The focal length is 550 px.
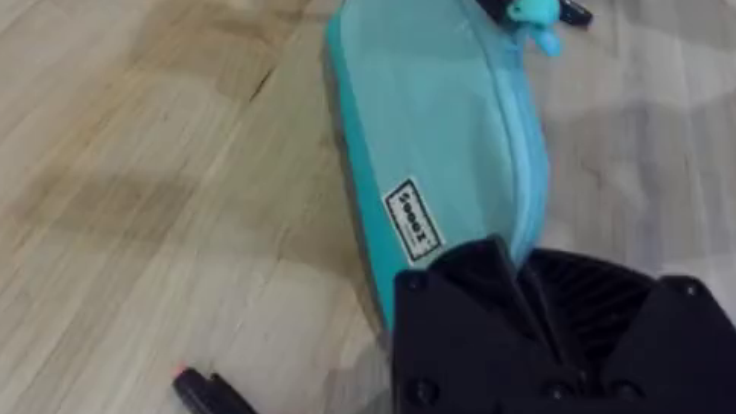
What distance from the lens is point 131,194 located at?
0.875ft

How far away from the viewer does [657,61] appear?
1.401 ft

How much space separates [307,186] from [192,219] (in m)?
0.060

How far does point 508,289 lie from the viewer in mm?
137

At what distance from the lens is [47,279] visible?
0.236 meters

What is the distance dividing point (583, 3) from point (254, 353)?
0.391 m

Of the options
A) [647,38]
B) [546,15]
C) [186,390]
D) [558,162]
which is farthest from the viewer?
[647,38]

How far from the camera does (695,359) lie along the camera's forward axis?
0.106 meters

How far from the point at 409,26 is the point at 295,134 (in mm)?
98

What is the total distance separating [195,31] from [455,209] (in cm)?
21.6

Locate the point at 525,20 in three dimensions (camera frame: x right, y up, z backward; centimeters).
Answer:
(5.6, 6.7, -19.6)

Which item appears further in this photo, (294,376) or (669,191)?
(669,191)

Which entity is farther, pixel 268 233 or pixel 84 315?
pixel 268 233

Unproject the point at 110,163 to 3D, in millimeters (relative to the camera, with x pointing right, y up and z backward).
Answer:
(-125, 21, -274)

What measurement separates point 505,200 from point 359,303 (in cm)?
9.0

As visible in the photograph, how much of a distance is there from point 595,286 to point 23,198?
24.3 centimetres

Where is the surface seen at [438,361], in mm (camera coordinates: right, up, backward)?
(15, -32, -113)

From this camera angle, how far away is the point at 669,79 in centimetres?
41.6

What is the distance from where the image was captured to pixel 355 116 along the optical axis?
0.907 feet

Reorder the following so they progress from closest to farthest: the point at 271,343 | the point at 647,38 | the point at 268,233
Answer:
the point at 271,343, the point at 268,233, the point at 647,38

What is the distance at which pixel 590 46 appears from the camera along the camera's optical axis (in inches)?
16.54

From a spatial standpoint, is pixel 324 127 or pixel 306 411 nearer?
pixel 306 411

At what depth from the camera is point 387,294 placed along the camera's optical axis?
0.239 metres
